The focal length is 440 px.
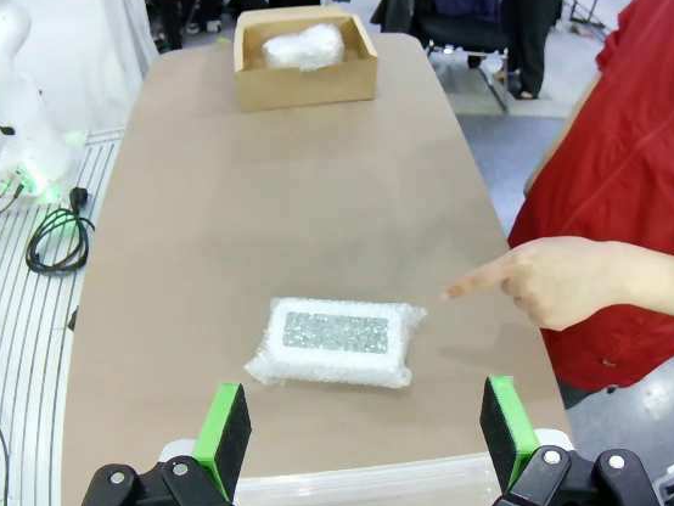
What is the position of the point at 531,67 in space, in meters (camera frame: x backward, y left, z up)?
(-2.188, -1.080, 1.057)

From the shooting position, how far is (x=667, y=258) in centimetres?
34.9

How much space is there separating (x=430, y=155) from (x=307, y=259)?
27.6cm

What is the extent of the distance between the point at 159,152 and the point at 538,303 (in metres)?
0.623

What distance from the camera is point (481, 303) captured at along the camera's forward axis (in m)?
0.535

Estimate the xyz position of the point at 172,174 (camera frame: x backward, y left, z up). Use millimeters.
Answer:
(-666, 262, 125)

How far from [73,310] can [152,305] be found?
26.1 cm

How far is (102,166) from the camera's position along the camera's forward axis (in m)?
0.876

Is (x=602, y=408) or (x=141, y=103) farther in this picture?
(x=602, y=408)

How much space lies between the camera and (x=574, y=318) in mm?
346

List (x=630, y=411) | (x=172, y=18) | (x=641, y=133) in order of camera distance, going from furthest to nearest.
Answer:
(x=172, y=18) → (x=630, y=411) → (x=641, y=133)

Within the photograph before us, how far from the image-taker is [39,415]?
560 mm

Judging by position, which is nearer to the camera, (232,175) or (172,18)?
(232,175)

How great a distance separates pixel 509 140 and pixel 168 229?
1.943 m

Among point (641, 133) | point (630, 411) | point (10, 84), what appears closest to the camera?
point (641, 133)

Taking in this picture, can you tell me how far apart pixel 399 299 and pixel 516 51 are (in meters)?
2.239

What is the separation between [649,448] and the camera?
47.64 inches

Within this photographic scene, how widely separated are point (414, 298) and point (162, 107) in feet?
1.936

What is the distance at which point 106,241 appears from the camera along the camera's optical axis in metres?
0.591

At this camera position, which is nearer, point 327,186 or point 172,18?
point 327,186

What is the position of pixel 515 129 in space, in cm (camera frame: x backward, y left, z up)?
(-215.3, -93.3, 65.9)

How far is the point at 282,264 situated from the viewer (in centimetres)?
56.9

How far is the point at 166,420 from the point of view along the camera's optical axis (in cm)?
44.8
